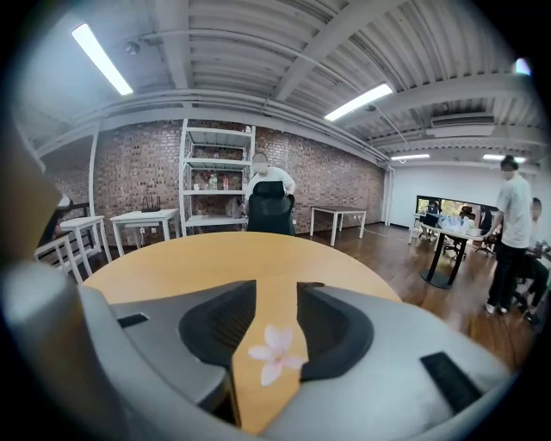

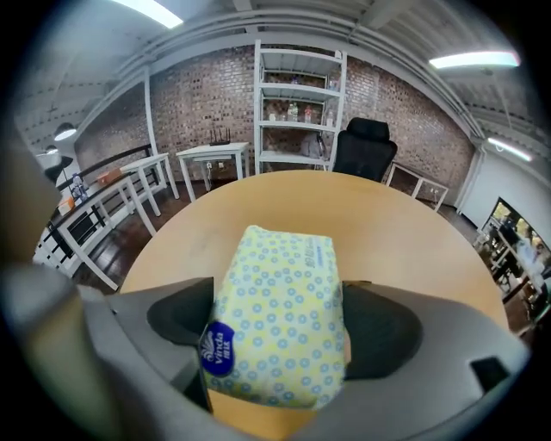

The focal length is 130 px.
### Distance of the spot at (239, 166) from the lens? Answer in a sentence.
The camera's distance to the spot at (239, 166) comes out to 137 cm.

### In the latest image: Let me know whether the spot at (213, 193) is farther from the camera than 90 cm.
No

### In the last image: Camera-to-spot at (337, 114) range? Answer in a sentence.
The camera is separated from the spot at (337, 114) by 116 cm.

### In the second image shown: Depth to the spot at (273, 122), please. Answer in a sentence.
The z-distance from the camera to the spot at (273, 122) is 128 cm.

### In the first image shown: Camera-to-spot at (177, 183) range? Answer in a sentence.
The estimated depth of the spot at (177, 183) from the camera is 185 cm.

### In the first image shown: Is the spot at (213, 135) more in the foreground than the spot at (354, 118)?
Yes

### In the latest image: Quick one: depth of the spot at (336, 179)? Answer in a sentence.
The range from the camera to the spot at (336, 179) is 53 cm.

